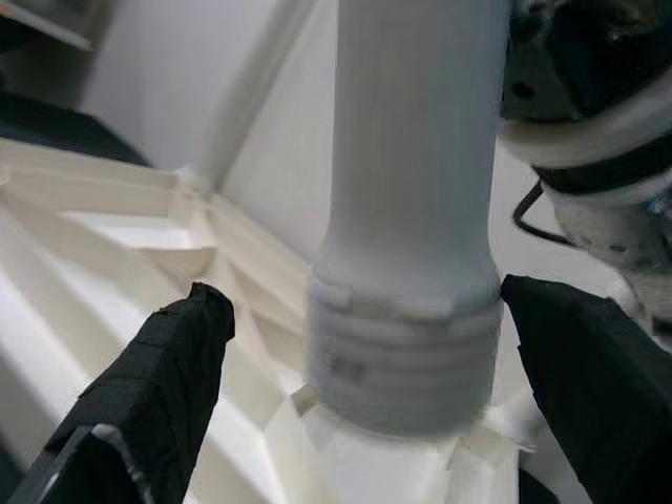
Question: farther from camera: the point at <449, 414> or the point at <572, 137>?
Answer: the point at <572, 137>

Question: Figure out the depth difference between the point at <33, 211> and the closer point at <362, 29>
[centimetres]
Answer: about 21.3 cm

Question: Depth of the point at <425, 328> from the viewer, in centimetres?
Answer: about 8.5 cm

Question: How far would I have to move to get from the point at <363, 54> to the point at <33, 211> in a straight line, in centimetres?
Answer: about 30.2 cm

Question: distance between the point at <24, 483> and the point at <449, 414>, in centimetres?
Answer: about 7.5 cm

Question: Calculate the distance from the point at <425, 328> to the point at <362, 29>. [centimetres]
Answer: about 5.7 cm

